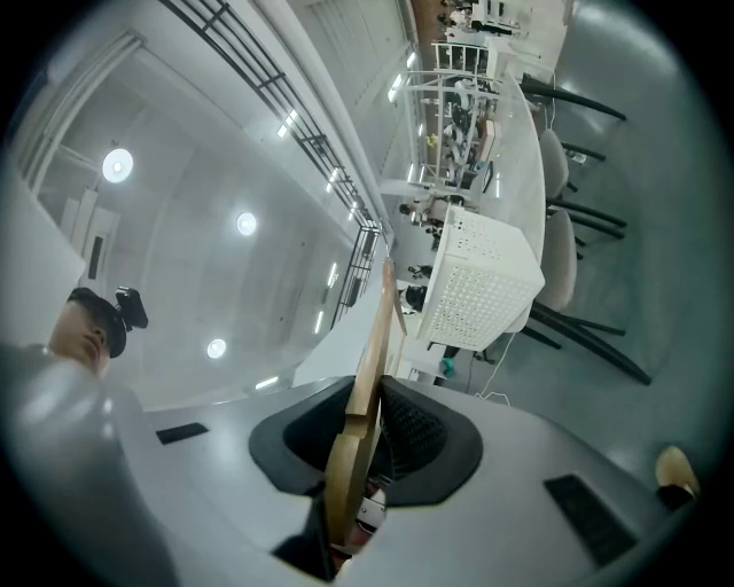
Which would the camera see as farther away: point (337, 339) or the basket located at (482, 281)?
point (337, 339)
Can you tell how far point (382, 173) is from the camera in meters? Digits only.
3.63
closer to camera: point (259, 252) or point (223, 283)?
point (223, 283)
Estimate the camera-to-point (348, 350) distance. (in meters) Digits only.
3.89
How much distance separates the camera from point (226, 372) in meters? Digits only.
3.65
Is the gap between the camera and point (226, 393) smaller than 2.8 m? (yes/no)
No.
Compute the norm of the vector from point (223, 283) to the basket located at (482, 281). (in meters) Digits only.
4.65
